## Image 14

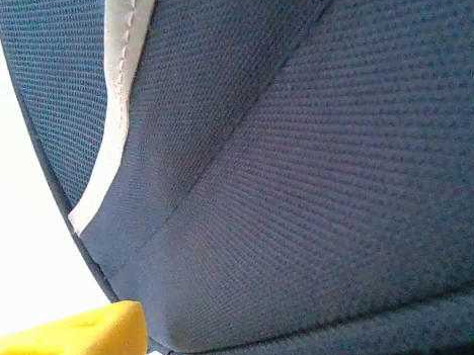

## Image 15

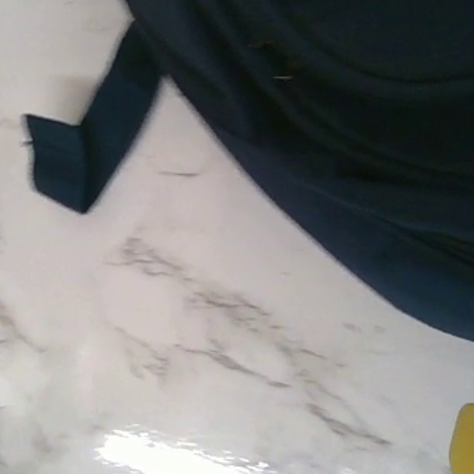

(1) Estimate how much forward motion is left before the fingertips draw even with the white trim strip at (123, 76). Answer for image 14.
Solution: 0.7 inches
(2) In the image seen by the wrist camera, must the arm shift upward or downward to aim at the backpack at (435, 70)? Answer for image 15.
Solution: Up
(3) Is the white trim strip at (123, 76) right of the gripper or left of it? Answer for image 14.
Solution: Left
